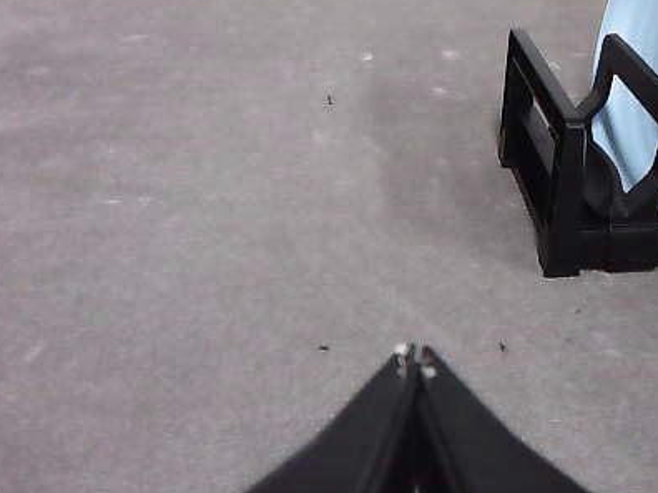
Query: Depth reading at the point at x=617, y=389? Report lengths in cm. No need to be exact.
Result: 28
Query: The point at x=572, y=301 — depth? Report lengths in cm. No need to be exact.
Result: 32
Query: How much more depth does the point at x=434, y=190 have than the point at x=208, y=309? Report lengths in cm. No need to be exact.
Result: 7
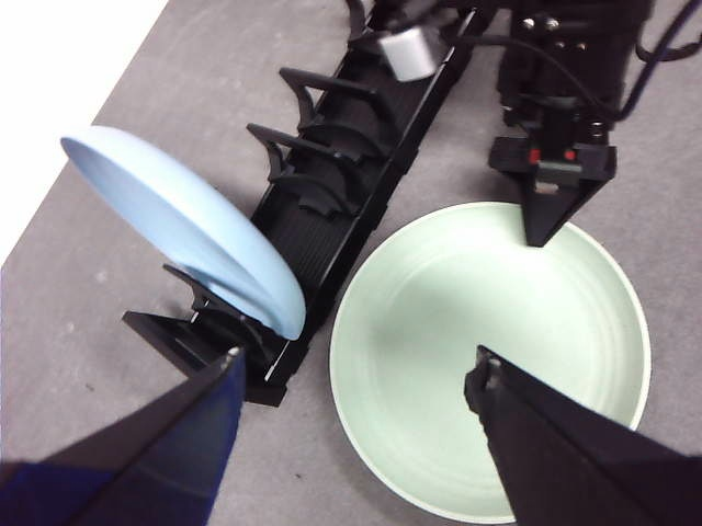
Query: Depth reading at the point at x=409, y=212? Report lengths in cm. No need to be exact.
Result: 40
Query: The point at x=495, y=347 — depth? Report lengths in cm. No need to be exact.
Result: 33
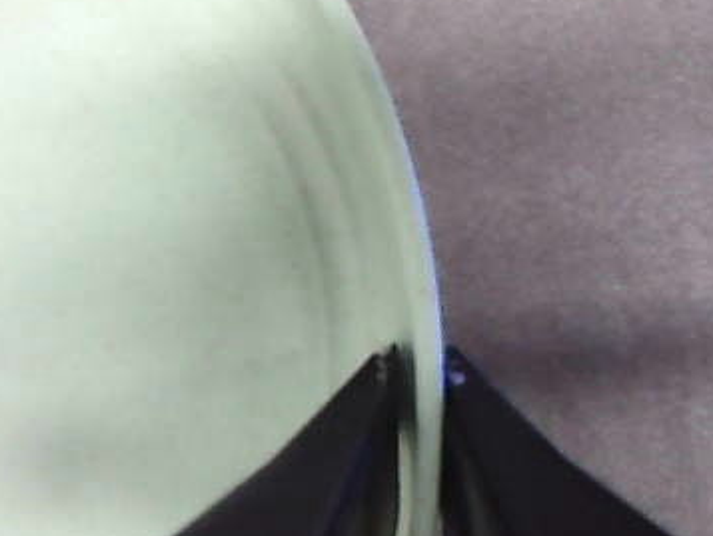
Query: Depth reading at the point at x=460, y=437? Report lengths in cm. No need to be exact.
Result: 10
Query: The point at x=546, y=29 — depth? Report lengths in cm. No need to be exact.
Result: 26
